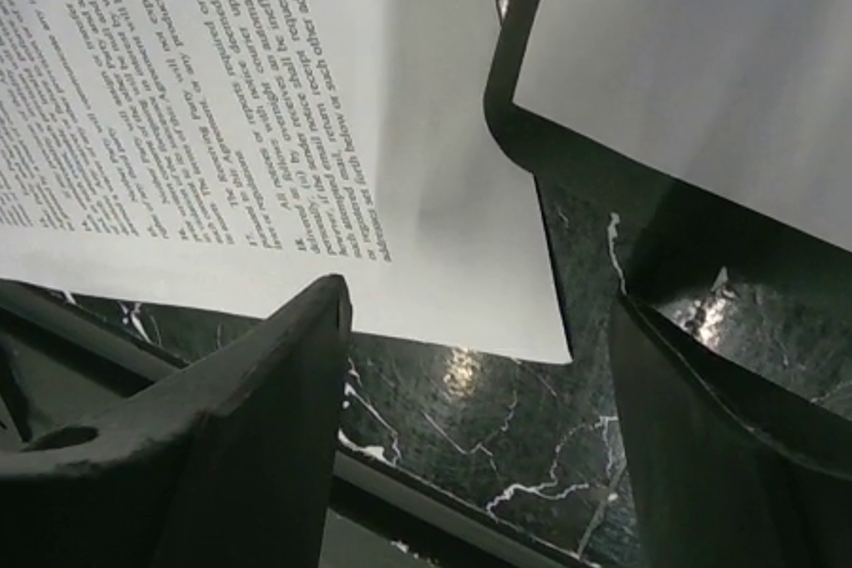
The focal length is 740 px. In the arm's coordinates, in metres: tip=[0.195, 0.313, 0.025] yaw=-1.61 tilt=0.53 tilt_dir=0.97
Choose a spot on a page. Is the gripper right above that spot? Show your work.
Page: at (184, 23)
Where the gripper would land: (503, 270)
Gap right in the picture ≈ -0.075 m
Gap up in the picture ≈ 0.045 m
Picture right, in the arm's axes = (cos(yaw), sin(yaw)) = (cos(-1.61), sin(-1.61)) = (-0.039, -0.999)
Picture up, in the arm's axes = (-sin(yaw), cos(yaw)) = (0.999, -0.039)
Move = gap right * picture right + gap up * picture up = -0.075 * (-0.039, -0.999) + 0.045 * (0.999, -0.039) = (0.048, 0.073) m
New position = tip + move = (0.195, 0.313) + (0.048, 0.073) = (0.243, 0.386) m
Distance to move = sqrt(0.048^2 + 0.073^2) = 0.087 m
Lined up (within 0.02 m)? 0.087 >= 0.02, so no
